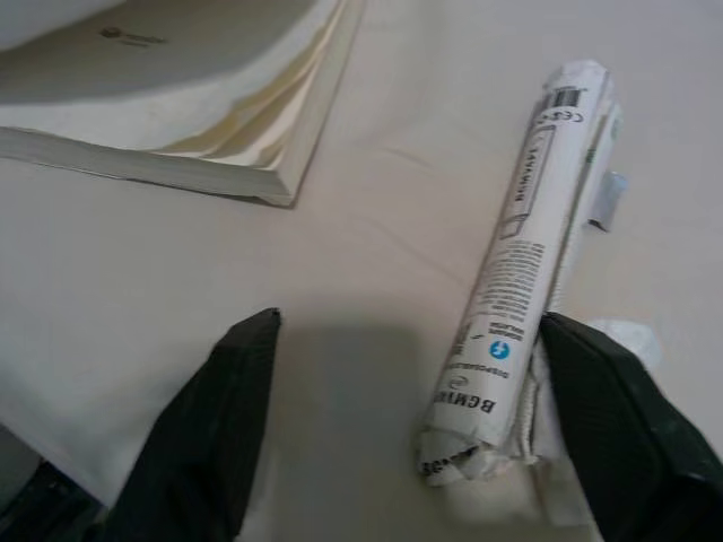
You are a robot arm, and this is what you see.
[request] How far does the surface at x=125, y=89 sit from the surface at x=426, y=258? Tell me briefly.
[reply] It's about 94 millimeters.
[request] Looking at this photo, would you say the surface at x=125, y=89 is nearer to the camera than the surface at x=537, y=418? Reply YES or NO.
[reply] NO
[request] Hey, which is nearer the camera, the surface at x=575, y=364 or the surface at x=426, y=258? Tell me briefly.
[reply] The surface at x=575, y=364, I think.
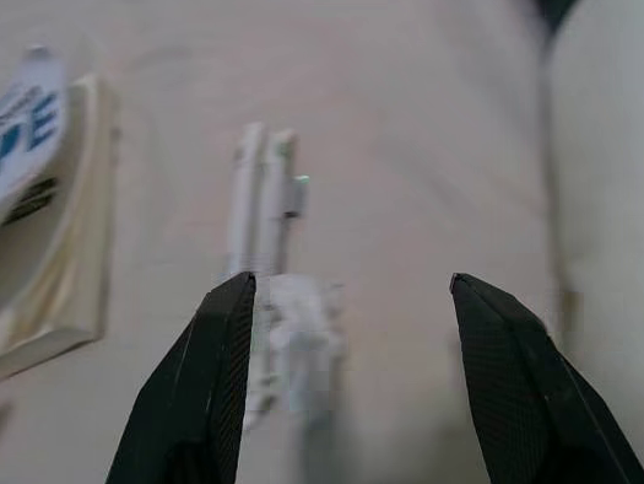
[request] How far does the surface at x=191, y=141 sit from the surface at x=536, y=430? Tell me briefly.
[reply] It's about 248 millimeters.
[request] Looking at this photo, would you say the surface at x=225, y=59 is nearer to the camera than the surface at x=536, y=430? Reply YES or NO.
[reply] NO
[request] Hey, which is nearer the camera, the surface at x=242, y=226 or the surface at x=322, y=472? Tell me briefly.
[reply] The surface at x=322, y=472, I think.
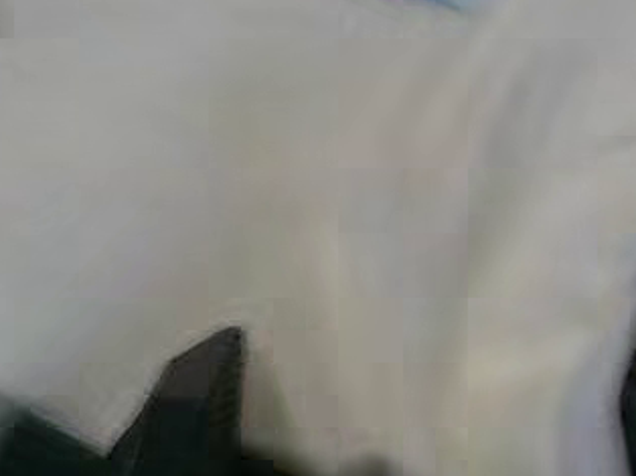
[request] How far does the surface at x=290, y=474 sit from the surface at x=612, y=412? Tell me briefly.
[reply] It's about 46 millimeters.
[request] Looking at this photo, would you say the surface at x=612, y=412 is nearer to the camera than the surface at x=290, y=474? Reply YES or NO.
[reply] YES
